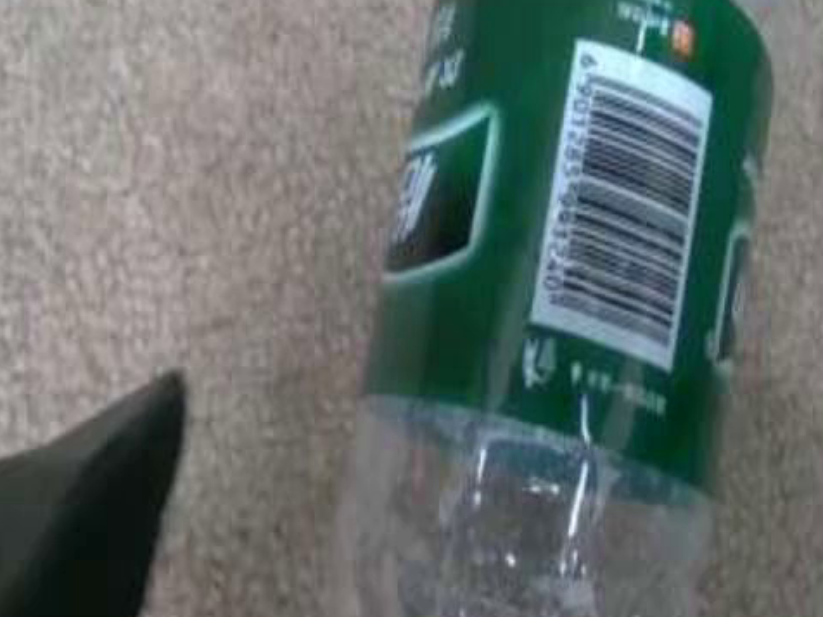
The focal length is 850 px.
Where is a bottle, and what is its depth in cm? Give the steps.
Pixel: (523, 534)
Edge pixels: (371, 344), (724, 394)
Span in the image = √((724 − 371)² + (394 − 344)²) = 357 px
Physical span ≈ 5.2 cm
Distance = focal length × physical span ÷ span in the image = 850 × 5.2 ÷ 357 = 12.4 cm
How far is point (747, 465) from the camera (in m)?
0.180
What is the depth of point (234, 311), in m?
0.170
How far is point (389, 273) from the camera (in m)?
0.130
